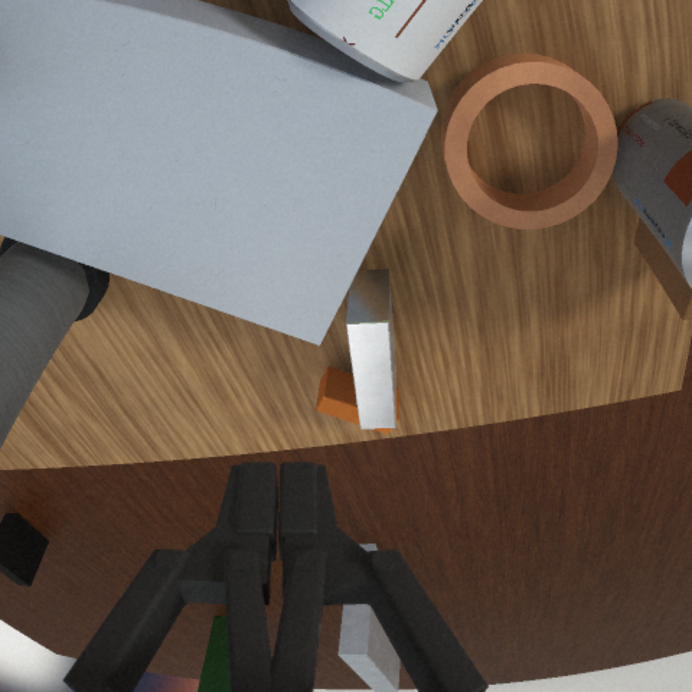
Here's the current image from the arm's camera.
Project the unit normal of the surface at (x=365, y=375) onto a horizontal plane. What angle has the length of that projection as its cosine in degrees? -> 90
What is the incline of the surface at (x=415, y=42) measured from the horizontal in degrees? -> 36
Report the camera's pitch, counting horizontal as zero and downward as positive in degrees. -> 49
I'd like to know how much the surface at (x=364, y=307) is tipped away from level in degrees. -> 90
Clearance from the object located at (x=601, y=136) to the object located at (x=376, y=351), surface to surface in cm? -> 7.5
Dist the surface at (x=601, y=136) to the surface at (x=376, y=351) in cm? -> 18.4
